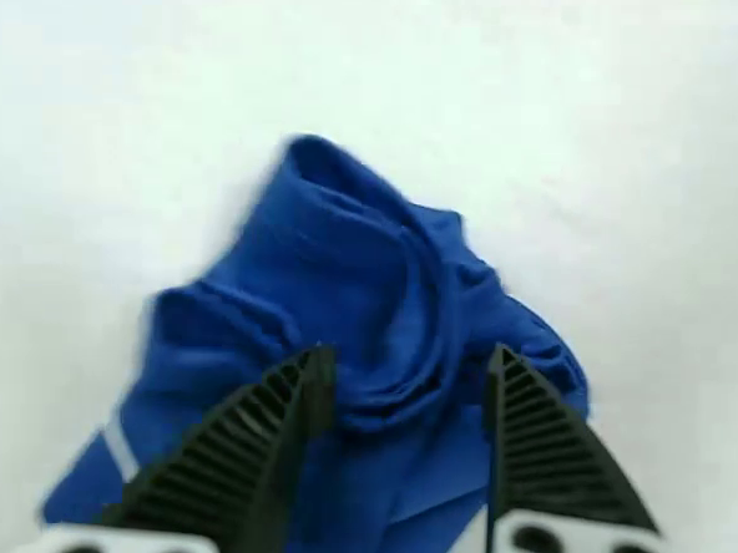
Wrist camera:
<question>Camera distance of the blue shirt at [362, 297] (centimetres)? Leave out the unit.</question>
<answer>15.8</answer>
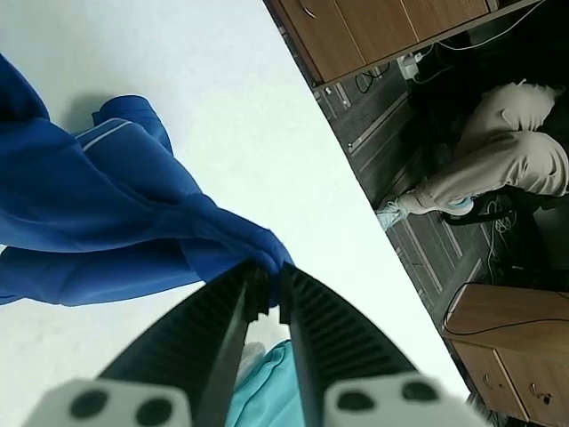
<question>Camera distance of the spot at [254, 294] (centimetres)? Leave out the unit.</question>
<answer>13.3</answer>
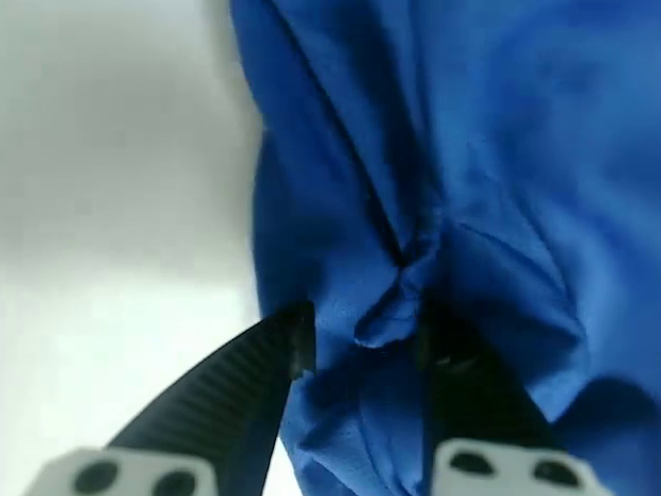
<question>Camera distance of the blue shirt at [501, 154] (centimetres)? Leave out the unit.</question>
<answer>11.6</answer>
